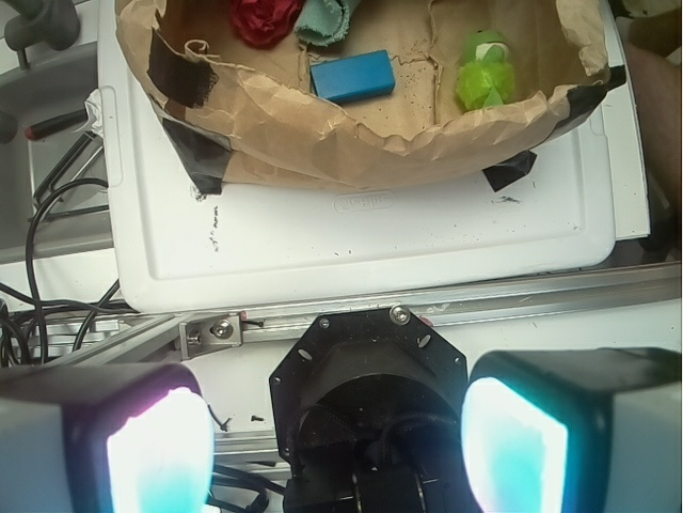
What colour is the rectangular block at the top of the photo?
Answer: Blue
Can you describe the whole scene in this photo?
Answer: A wrist or gripper camera looks down at an open brown paper container, patched with black tape, that holds a few colourful items including a blue block and a green toy-like object. It rests on a white plastic surface, with metal rails, black cables and some tools nearby. Two dark gripper fingers with brightly glowing pads show at the bottom.
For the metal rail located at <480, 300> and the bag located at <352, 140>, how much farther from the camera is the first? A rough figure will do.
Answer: 128 mm.
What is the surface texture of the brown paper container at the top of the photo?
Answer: Crumpled and wrinkled
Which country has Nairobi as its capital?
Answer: Nairobi is the capital of Kenya.
